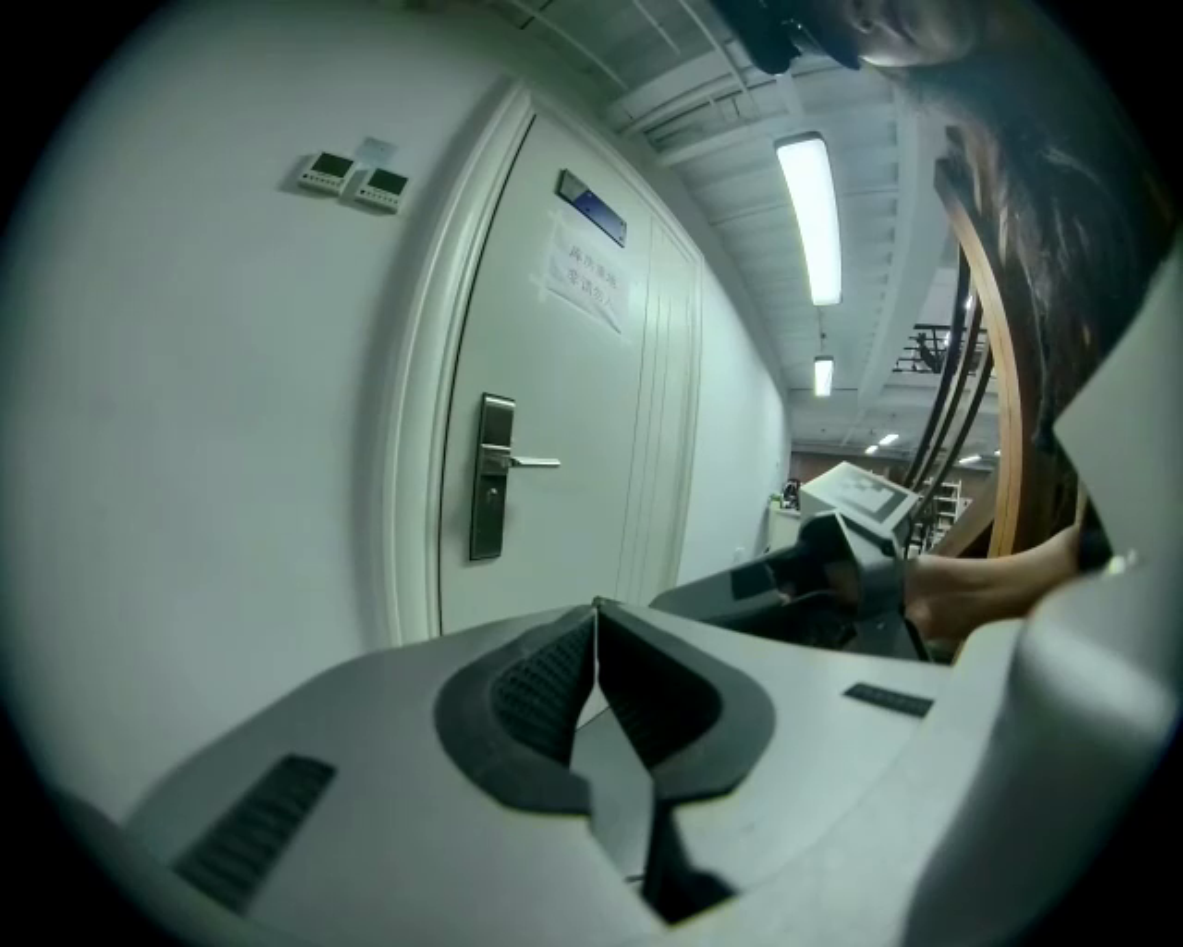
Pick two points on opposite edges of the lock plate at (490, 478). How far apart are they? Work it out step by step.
Real size ~ 32.5 cm
Edge pixels: (483, 558), (498, 396)
Size in pixels = sqrt((498 - 483)**2 + (558 - 396)**2) = 163 px
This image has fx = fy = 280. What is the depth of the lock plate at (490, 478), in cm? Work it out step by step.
Depth = focal length * real size / size in pixels = 280 * 32.5 / 163 = 55.8 cm
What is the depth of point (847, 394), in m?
2.85
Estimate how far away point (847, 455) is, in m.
3.62
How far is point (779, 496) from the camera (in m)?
2.69
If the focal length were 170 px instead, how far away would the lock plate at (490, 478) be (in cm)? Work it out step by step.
Depth = focal length * real size / size in pixels = 170 * 32.5 / 163 = 33.9 cm
